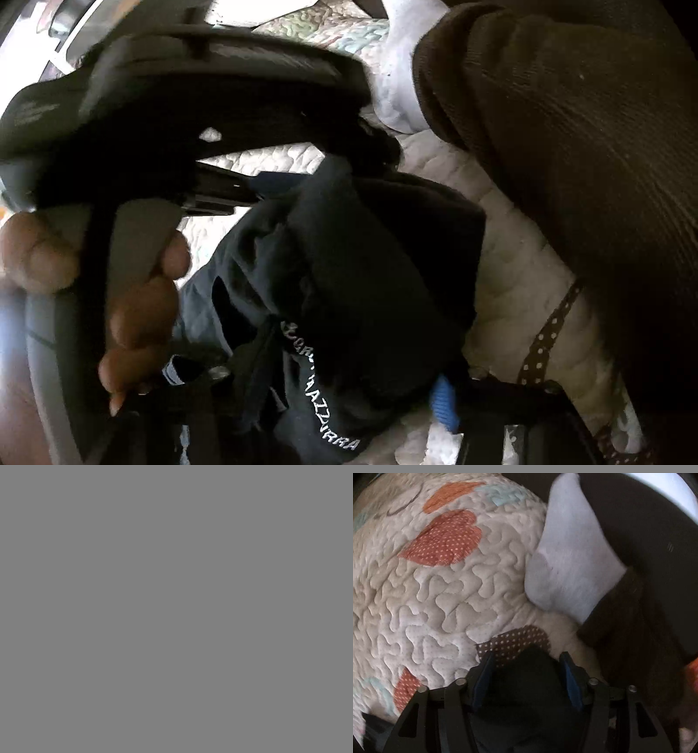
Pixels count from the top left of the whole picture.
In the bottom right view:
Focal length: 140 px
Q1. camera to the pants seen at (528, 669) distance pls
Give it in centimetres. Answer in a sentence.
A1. The camera sees the pants seen at (528, 669) at a depth of 11.3cm.

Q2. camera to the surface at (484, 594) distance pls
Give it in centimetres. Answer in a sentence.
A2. The distance from the camera to the surface at (484, 594) comes out to 12.4cm.

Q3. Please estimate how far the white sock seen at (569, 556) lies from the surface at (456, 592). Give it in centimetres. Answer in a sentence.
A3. As the crow flies, the white sock seen at (569, 556) to the surface at (456, 592) is 10.7cm.

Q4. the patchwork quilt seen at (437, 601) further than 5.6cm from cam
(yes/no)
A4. yes

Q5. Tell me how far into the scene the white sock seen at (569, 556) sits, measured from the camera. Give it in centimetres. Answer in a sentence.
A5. The camera is separated from the white sock seen at (569, 556) by 11.3cm.

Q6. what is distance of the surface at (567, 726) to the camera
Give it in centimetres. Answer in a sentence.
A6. The distance between the lens and the surface at (567, 726) is 7.6cm.

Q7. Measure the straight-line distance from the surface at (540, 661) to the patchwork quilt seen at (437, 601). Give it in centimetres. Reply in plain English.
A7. Straight-line distance, the surface at (540, 661) to the patchwork quilt seen at (437, 601): 11.1cm.

